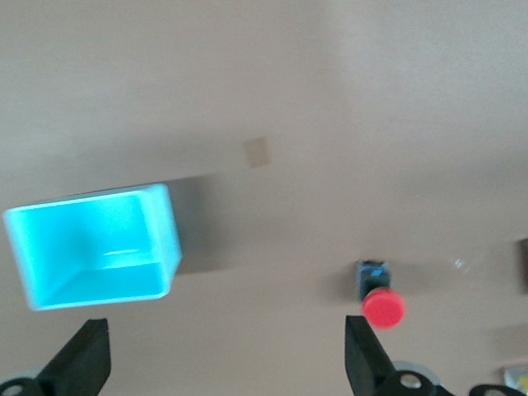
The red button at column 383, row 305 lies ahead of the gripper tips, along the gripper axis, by 7.6in.
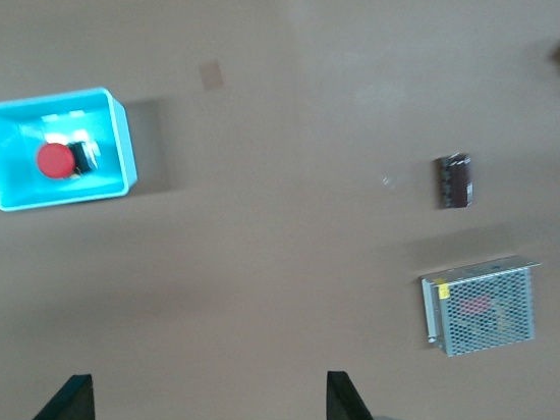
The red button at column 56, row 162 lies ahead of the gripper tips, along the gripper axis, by 9.9in.
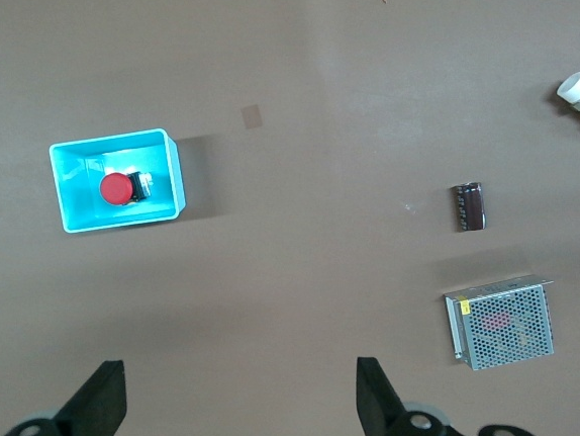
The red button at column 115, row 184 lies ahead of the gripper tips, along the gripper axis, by 12.1in.
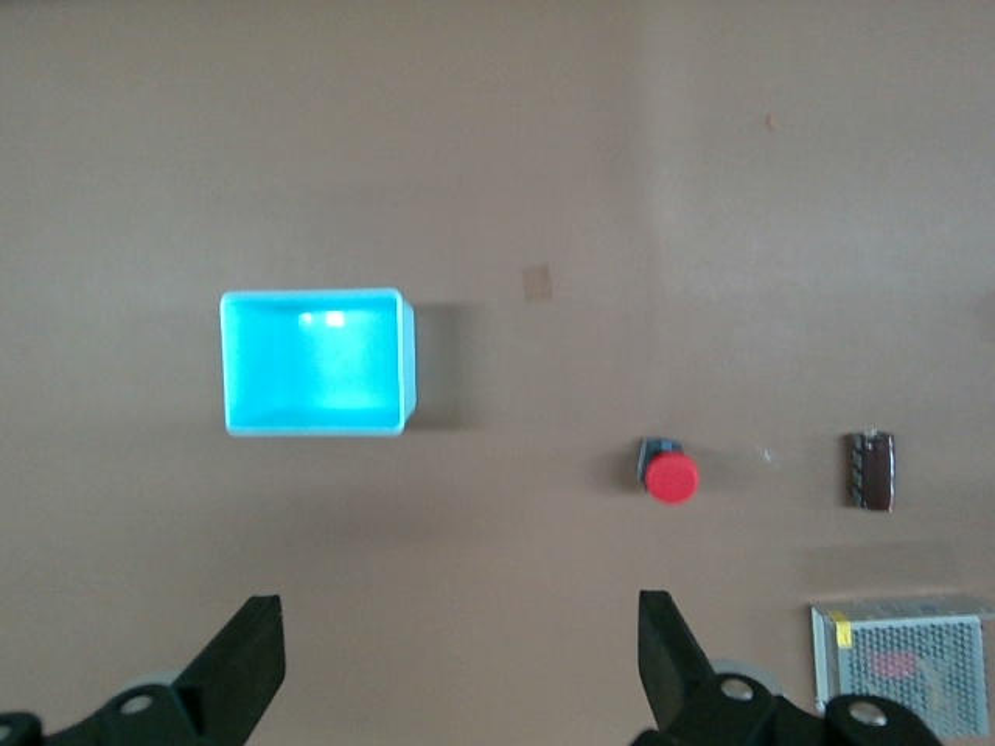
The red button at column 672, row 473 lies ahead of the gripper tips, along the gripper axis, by 10.9in.
